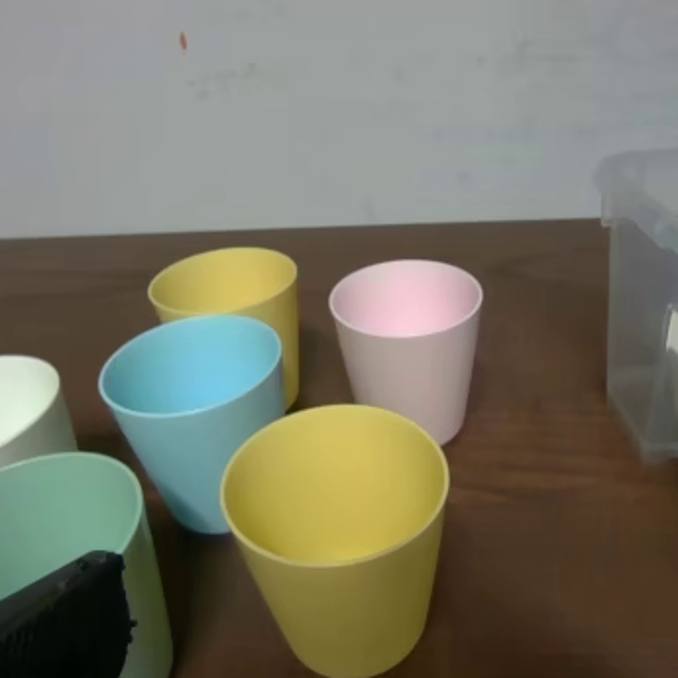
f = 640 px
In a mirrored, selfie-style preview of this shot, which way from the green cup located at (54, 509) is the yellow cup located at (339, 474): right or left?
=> Left
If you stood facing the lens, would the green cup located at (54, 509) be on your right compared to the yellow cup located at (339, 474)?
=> Yes
